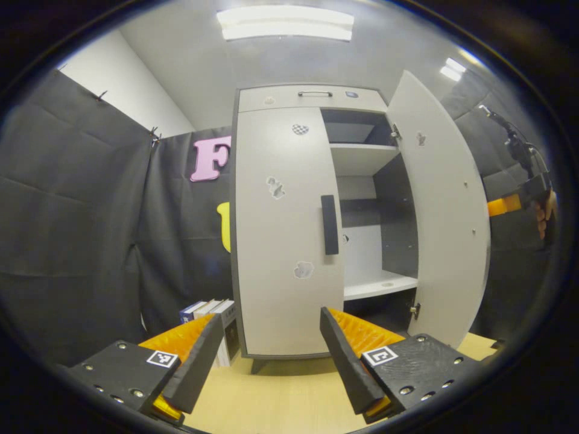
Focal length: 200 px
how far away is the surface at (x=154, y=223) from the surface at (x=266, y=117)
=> A straight line from the surface at (x=266, y=117) to the surface at (x=154, y=223) would be 914 mm long.
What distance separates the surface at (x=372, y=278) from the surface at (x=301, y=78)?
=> The distance of the surface at (x=372, y=278) from the surface at (x=301, y=78) is about 2315 mm.
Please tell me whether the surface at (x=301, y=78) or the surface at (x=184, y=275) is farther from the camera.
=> Measured from the camera, the farther of the surface at (x=301, y=78) and the surface at (x=184, y=275) is the surface at (x=301, y=78).
